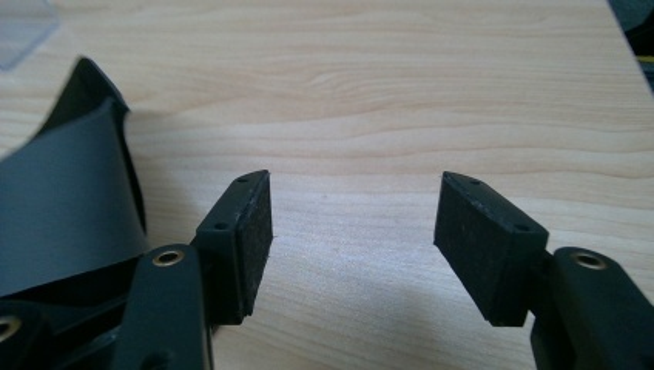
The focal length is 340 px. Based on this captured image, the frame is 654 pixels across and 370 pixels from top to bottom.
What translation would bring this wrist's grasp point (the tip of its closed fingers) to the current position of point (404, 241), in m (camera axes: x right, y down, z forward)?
(0.024, 0.018, 0.030)

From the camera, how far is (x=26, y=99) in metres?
0.218

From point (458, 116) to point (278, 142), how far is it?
97mm

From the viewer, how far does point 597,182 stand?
0.150 m

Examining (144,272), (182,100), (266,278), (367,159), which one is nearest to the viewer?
(144,272)

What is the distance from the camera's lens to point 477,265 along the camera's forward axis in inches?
3.22

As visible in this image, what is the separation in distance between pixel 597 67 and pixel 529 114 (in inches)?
2.34

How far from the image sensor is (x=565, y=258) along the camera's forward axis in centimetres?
6.7

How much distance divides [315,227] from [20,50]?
26.9cm

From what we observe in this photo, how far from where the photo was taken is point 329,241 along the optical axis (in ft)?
0.476

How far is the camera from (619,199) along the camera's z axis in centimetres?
14.5

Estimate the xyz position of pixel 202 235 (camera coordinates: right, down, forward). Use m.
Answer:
(-0.026, 0.011, 0.070)

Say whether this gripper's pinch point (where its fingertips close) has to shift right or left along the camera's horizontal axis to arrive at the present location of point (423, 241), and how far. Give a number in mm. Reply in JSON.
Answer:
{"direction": "right", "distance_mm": 32}

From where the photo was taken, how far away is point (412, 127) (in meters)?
0.176

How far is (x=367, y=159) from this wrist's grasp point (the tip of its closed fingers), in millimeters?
59

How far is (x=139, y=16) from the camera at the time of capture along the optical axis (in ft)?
0.875

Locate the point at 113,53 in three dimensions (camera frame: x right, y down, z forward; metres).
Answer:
(-0.154, -0.095, 0.240)

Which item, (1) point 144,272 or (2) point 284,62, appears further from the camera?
(2) point 284,62

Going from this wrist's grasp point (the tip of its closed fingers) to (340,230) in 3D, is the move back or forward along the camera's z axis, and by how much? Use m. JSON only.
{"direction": "forward", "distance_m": 0.035}

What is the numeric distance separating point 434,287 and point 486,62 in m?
0.142

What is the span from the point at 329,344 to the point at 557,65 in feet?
0.647

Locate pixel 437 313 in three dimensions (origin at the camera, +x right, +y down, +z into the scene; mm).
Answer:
(42, 49, 126)

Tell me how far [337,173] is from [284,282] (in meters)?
0.058

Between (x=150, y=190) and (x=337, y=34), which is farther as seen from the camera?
(x=337, y=34)

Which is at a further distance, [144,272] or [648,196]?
[648,196]

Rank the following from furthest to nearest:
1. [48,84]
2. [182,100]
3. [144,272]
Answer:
[48,84]
[182,100]
[144,272]

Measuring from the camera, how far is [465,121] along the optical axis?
0.176 meters
